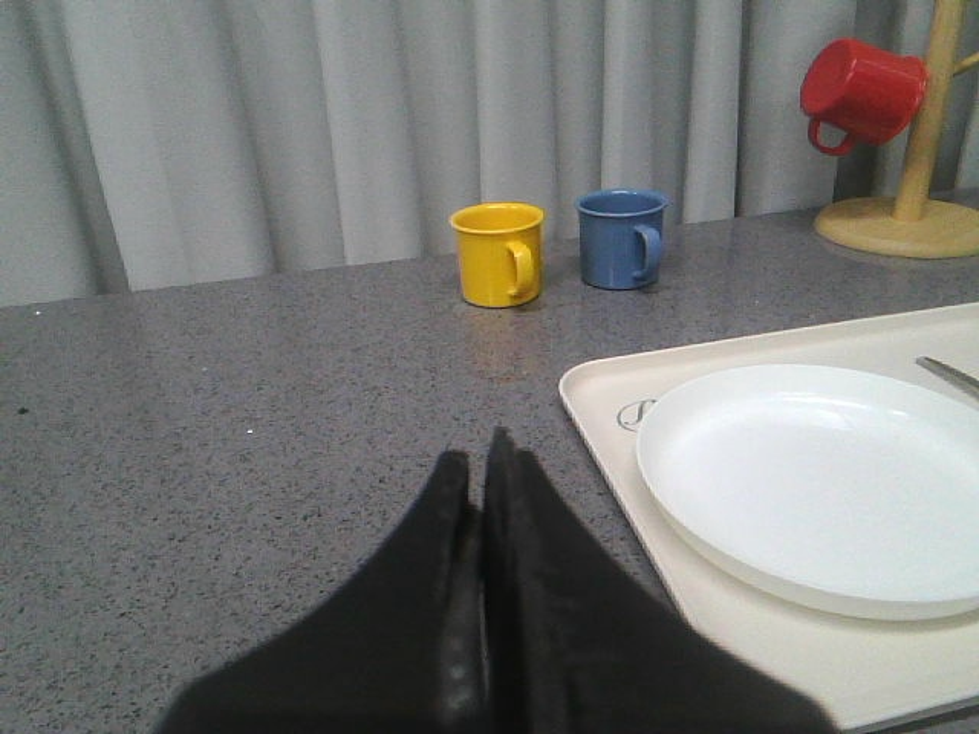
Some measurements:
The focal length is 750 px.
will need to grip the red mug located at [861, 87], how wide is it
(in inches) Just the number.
3.7
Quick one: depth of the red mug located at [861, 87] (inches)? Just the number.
24.1
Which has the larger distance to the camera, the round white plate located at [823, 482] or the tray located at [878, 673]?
round white plate
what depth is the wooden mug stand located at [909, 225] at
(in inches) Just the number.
27.5
